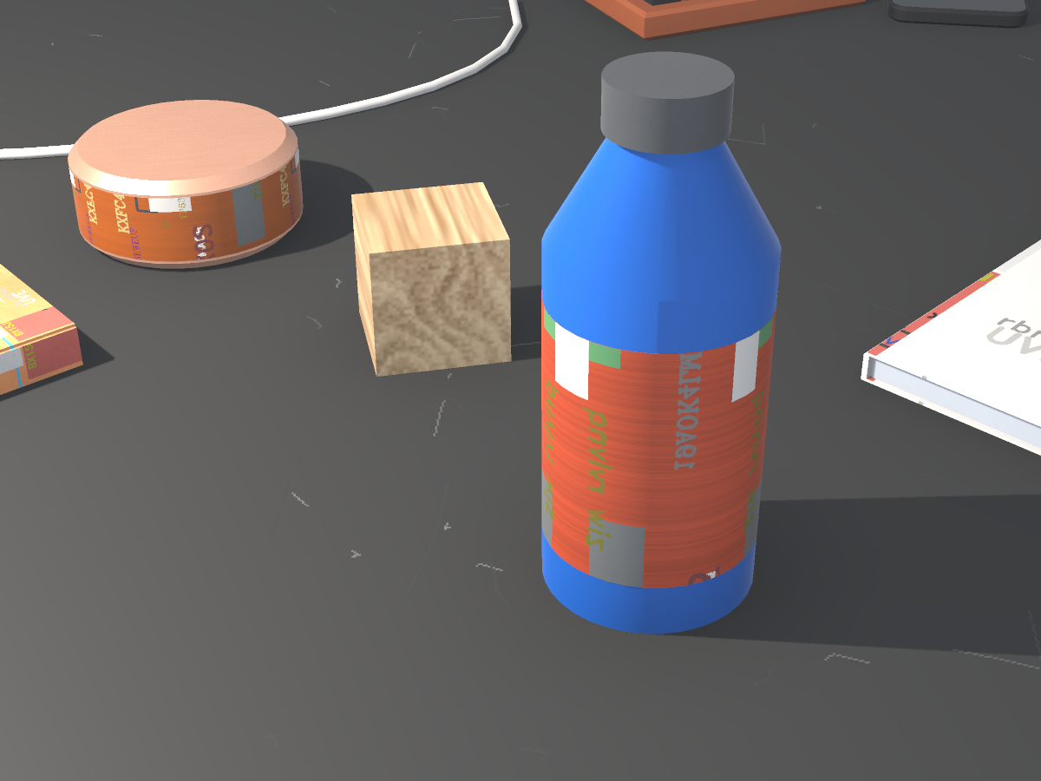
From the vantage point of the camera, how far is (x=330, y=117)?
0.712 metres

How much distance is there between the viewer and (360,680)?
402mm

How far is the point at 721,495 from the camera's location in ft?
1.307

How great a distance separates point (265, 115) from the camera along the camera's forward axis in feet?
2.048

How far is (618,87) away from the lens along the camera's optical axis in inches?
14.20

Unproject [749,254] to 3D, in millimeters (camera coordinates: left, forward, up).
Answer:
(-52, 372, 31)

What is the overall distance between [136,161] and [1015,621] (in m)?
0.347

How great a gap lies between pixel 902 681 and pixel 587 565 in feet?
0.272

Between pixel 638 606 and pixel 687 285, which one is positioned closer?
pixel 687 285

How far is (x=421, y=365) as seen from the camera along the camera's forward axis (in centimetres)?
52.7

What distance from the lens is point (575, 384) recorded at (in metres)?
0.387

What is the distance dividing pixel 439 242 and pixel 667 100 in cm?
16.5

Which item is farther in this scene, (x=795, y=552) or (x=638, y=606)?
(x=795, y=552)

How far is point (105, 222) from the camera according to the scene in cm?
58.6

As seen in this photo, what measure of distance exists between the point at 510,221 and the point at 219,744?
0.953 ft

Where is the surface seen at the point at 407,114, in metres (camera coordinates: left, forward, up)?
(0.050, 0.717, 0.122)

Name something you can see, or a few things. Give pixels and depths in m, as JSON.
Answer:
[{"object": "cube", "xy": [432, 278], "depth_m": 0.512}]

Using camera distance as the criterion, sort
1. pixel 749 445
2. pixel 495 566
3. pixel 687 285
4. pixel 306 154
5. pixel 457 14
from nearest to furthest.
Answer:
1. pixel 687 285
2. pixel 749 445
3. pixel 495 566
4. pixel 306 154
5. pixel 457 14
